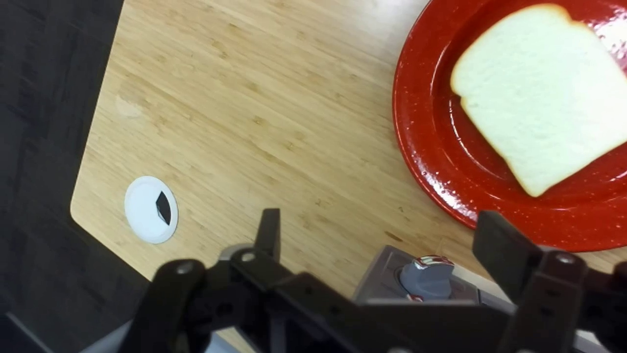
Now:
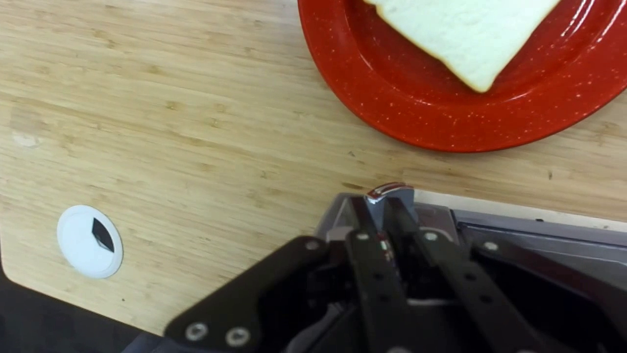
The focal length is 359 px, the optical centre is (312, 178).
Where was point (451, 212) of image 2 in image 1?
[478, 291]
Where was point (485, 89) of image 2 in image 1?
[536, 195]
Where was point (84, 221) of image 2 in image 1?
[152, 191]
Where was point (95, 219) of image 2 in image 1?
[162, 193]
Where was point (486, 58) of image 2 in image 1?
[544, 170]
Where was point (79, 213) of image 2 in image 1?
[150, 183]
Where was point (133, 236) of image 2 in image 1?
[189, 217]
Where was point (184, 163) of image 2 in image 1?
[253, 171]
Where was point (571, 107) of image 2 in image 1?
[608, 234]
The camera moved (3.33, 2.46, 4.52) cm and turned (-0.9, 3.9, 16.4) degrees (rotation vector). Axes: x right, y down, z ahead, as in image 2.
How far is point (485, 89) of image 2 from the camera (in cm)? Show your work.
Same point in image 1: (536, 195)
Lens distortion: small
With the camera's turn undone = (536, 195) rotated by (0.9, -3.9, -16.4) degrees = (499, 131)
Shift in y = 131 - 89 = 42 px
Pixels from centre = 131 - 178 = -47 px
Depth = (focal length * move down - pixels from centre * move ahead) / shift = (359 * 2.46 - (-47) * 4.52) / 42 = (883.14 - (-212.44)) / 42 = 1095.58 / 42 = 26.1 cm
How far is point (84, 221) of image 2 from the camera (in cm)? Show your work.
Same point in image 1: (152, 191)
Lens distortion: small
With the camera's turn undone = (152, 191) rotated by (0.9, -3.9, -16.4) degrees = (132, 235)
Shift in x = 132 - 84 = 48 px
Pixels from centre = 132 - 312 = -180 px
Depth = (focal length * move right - pixels from centre * move ahead) / shift = (359 * 3.33 - (-180) * 4.52) / 48 = (1195.47 - (-813.6)) / 48 = 2009.07 / 48 = 41.9 cm
